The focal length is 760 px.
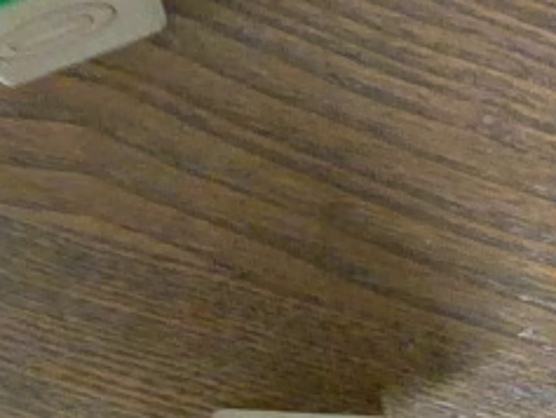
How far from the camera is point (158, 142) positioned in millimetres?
130

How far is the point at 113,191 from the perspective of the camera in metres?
0.128

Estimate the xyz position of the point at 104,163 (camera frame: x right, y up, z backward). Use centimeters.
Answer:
(-2.9, 0.8, -12.9)

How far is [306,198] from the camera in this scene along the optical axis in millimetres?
130

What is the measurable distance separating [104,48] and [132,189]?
24 millimetres

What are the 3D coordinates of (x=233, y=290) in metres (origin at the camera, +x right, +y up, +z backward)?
(-0.008, -0.014, -0.127)

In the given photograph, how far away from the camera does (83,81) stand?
5.13 inches

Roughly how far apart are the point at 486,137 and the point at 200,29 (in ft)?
0.170

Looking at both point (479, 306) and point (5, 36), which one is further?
point (479, 306)

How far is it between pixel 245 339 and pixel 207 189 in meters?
0.026

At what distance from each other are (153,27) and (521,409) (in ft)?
0.292

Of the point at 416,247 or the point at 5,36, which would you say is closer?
the point at 5,36

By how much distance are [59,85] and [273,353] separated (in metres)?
0.058

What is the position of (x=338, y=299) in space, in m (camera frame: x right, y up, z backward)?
(0.010, -0.015, -0.128)

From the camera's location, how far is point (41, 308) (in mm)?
126

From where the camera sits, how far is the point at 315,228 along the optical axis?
129 mm

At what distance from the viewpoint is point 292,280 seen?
0.420 feet

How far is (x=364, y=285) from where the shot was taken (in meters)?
0.129

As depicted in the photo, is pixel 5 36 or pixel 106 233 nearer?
pixel 5 36

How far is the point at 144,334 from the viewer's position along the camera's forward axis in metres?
0.126

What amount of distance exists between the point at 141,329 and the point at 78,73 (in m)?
0.045
